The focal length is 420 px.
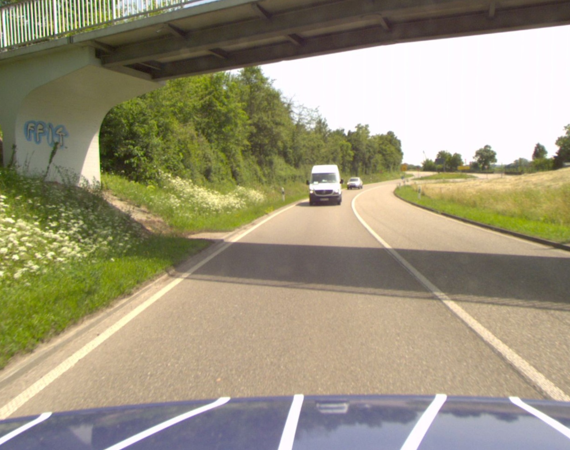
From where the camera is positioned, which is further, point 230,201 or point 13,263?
point 230,201

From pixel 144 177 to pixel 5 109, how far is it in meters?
6.11

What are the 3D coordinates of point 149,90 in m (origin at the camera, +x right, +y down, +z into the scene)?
(-4.24, -4.21, 12.95)

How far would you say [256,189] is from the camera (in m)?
32.5

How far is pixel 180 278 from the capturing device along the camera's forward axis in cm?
763

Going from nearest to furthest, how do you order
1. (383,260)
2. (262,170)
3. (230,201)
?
(383,260) < (230,201) < (262,170)

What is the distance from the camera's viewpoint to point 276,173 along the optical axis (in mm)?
43853

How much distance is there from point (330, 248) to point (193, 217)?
23.7 feet

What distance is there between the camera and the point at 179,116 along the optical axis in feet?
75.5

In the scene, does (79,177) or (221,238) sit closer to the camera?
(221,238)

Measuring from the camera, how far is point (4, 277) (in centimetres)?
582

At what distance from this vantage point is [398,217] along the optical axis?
60.2ft

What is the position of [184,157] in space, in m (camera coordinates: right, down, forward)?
(-5.01, -3.41, 20.97)

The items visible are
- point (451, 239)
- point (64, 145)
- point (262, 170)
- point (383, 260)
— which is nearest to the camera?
point (383, 260)

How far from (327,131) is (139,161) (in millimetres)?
62888

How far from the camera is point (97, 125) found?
1423 centimetres

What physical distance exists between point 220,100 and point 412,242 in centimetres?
2200

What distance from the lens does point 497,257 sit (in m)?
8.92

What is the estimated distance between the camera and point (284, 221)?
17.2 meters

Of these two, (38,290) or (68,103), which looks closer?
(38,290)

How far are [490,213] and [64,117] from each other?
16.3m

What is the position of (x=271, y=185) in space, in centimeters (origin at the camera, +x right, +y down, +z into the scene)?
(-123, -375, 3945)

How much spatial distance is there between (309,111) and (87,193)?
57484 mm
